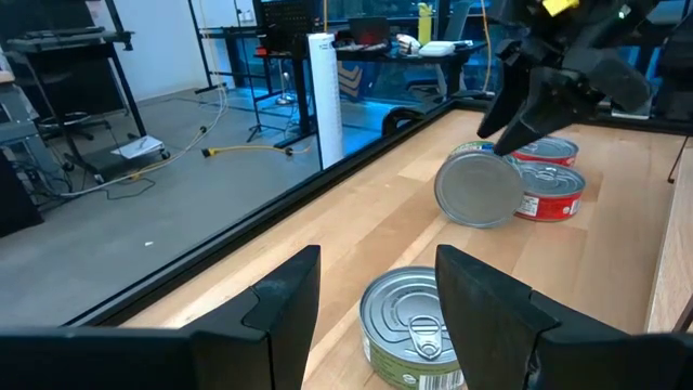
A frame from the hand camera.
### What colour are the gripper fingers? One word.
Black

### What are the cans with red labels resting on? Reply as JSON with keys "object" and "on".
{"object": "cans with red labels", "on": "wooden tabletop"}

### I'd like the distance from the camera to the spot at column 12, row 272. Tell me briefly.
Roughly 1.88m from the viewpoint.

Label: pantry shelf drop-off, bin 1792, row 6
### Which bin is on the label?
The label says bin 1792.

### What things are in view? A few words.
Cans, robot grippers, wooden table, desks, cables

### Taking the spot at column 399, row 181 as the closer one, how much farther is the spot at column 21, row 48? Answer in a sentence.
That's about 2.04m.

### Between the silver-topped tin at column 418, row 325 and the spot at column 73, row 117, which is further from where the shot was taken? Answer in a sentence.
The farther one is the spot at column 73, row 117.

